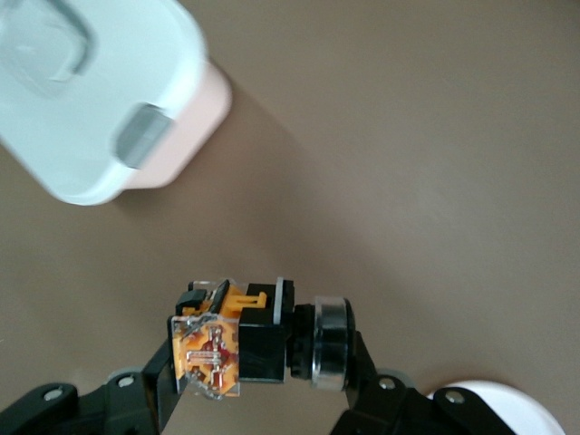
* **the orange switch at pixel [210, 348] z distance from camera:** 5 in
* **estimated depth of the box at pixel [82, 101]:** 15 in
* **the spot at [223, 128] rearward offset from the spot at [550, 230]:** 3 in
